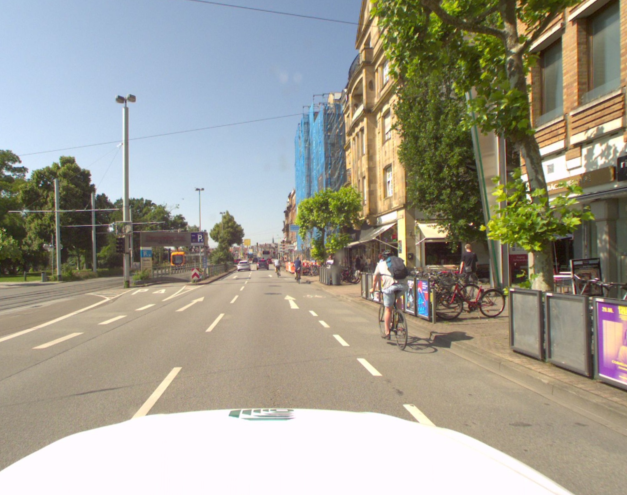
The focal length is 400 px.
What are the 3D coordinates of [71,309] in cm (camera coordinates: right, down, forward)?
(-947, 239, 1431)

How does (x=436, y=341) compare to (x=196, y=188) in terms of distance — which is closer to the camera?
(x=436, y=341)

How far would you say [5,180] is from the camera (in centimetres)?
5623

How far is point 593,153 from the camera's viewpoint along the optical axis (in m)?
11.2

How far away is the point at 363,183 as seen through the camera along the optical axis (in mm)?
30472

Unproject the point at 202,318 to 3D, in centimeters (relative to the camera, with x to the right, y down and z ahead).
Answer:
(-314, 194, 1071)

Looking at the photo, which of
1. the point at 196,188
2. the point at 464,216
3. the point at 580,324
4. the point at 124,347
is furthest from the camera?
the point at 196,188

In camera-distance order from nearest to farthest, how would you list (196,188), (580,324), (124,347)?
(580,324) → (124,347) → (196,188)

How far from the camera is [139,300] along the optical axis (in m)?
16.5

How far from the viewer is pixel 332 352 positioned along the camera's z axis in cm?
674

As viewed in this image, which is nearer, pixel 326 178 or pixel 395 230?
pixel 395 230

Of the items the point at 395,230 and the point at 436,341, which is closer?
the point at 436,341

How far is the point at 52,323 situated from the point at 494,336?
36.6 feet

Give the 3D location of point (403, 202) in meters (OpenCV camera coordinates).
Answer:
(4.91, -2.53, 23.90)

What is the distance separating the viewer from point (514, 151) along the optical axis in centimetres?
1513

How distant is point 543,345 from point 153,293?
18.2m

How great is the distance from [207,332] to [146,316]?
12.7 feet

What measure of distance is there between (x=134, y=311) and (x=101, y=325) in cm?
289

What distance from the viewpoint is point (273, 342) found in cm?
737

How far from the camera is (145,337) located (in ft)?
26.1

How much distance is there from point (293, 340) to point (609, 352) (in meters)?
4.55

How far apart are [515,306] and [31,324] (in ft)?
38.6

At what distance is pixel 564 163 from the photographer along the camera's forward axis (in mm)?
12096
